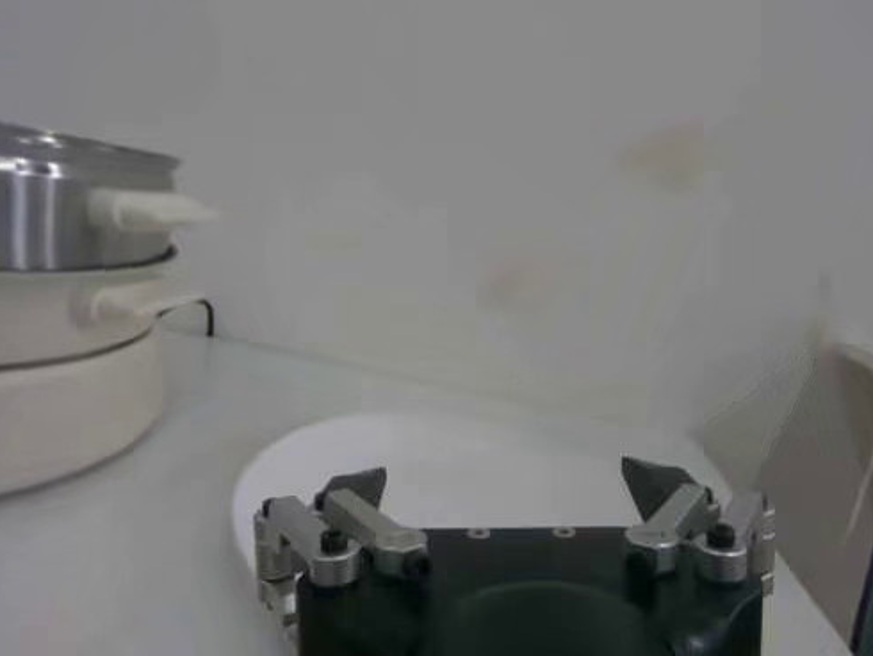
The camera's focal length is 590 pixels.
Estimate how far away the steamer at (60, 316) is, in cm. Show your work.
True span ≈ 21.9 cm
Edges: (60, 134), (60, 478)
Apparent span = 478 - 134 = 344 px
Distance = focal length × true span / apparent span = 590 × 21.9 / 344 = 37.6 cm
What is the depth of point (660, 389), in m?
0.724
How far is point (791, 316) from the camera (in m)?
0.696
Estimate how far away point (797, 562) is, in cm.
76.3
